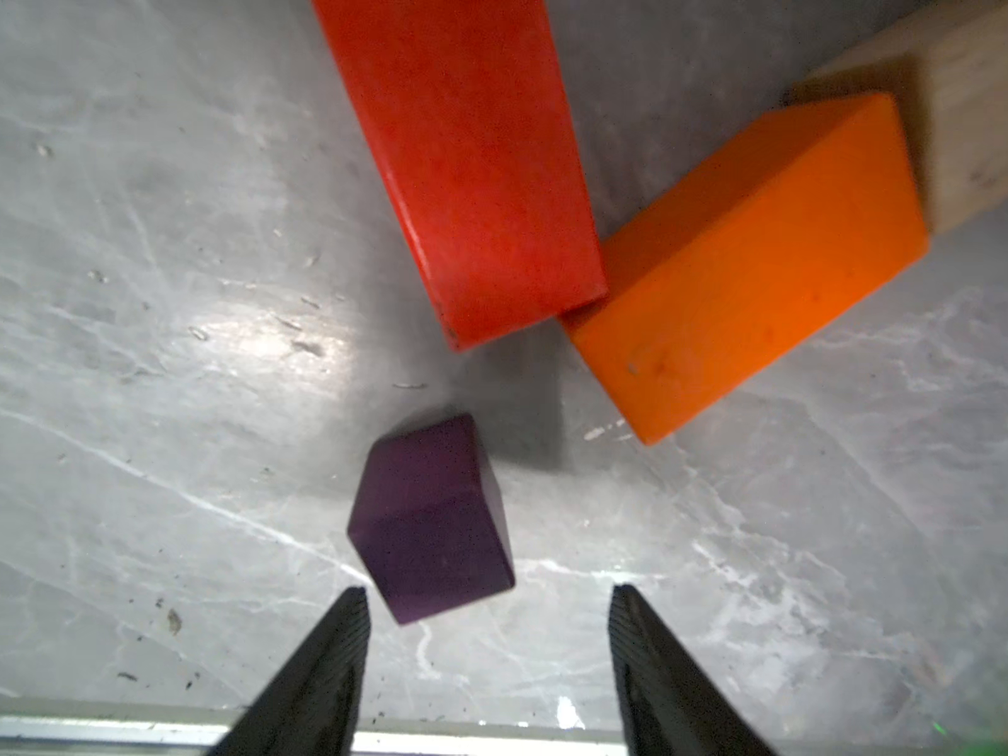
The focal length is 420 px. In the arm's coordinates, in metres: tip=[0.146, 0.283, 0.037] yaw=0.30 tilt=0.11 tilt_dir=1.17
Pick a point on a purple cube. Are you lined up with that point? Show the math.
Purple cube: pixel (429, 524)
Going straight down, the gripper lands at: (473, 612)
Offset right in the picture ≈ -0.009 m
Offset up in the picture ≈ 0.023 m
Picture right, in the arm's axes = (cos(yaw), sin(yaw)) = (cos(0.30), sin(0.30)) = (0.955, 0.296)
Picture up, in the arm's axes = (-sin(yaw), cos(yaw)) = (-0.296, 0.955)
Move = offset right × picture right + offset up × picture up = -0.009 × (0.955, 0.296) + 0.023 × (-0.296, 0.955) = (-0.015, 0.019) m
Target = tip + move = (0.146, 0.283) + (-0.015, 0.019) = (0.131, 0.302) m
Length of the move = √((-0.015)² + 0.019²) = 0.024 m
Lined up (within 0.02 m)? 0.024 ≥ 0.02, so no
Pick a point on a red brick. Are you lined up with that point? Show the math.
Red brick: pixel (470, 165)
Going straight down, the gripper lands at: (473, 612)
Offset right in the picture ≈ -0.001 m
Offset up in the picture ≈ 0.085 m
Picture right, in the arm's axes = (cos(yaw), sin(yaw)) = (cos(0.30), sin(0.30)) = (0.955, 0.296)
Picture up, in the arm's axes = (-sin(yaw), cos(yaw)) = (-0.296, 0.955)
Move = offset right × picture right + offset up × picture up = -0.001 × (0.955, 0.296) + 0.085 × (-0.296, 0.955) = (-0.026, 0.081) m
Target = tip + move = (0.146, 0.283) + (-0.026, 0.081) = (0.120, 0.364) m
Length of the move = √((-0.026)² + 0.081²) = 0.085 m
Lined up (within 0.02 m)? 0.085 ≥ 0.02, so no
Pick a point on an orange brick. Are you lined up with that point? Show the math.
Orange brick: pixel (750, 263)
Going straight down, the gripper lands at: (473, 612)
Offset right in the picture ≈ 0.049 m
Offset up in the picture ≈ 0.072 m
Picture right, in the arm's axes = (cos(yaw), sin(yaw)) = (cos(0.30), sin(0.30)) = (0.955, 0.296)
Picture up, in the arm's axes = (-sin(yaw), cos(yaw)) = (-0.296, 0.955)
Move = offset right × picture right + offset up × picture up = 0.049 × (0.955, 0.296) + 0.072 × (-0.296, 0.955) = (0.025, 0.083) m
Target = tip + move = (0.146, 0.283) + (0.025, 0.083) = (0.171, 0.366) m
Length of the move = √(0.025² + 0.083²) = 0.087 m
Lined up (within 0.02 m)? 0.087 ≥ 0.02, so no
